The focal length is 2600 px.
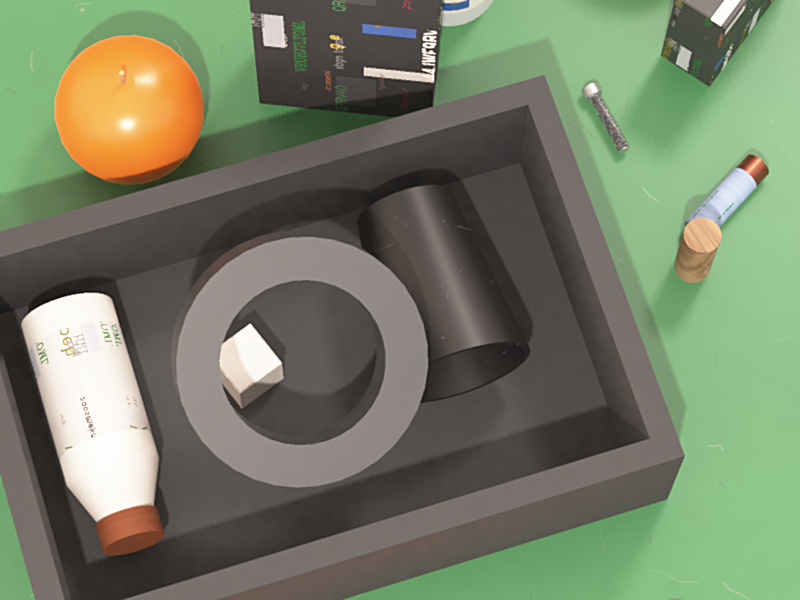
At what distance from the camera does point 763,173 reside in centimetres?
130.5

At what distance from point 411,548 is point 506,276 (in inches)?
6.70

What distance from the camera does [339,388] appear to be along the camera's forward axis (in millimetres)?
1273

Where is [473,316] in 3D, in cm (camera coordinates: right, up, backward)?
(3.4, -0.8, -121.6)

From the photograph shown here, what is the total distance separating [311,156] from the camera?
48.67 inches

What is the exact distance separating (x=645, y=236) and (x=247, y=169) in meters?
0.21

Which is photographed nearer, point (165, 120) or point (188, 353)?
point (188, 353)

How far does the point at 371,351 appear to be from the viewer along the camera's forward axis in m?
1.28

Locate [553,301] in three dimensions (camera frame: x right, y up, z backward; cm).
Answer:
(7.6, -0.1, -128.9)

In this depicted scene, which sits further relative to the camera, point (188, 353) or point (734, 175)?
point (734, 175)

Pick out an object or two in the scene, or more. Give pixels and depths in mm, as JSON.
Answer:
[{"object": "cube", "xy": [248, 366], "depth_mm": 1250}, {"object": "bottle", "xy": [97, 417], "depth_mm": 1219}]

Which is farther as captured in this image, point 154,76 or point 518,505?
point 154,76

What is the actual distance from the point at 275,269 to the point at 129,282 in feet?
0.47

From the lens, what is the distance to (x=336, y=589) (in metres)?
1.22

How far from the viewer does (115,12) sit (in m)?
1.34

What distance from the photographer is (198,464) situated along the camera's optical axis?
4.131ft

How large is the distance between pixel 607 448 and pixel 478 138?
163 millimetres

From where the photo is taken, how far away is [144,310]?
4.217ft
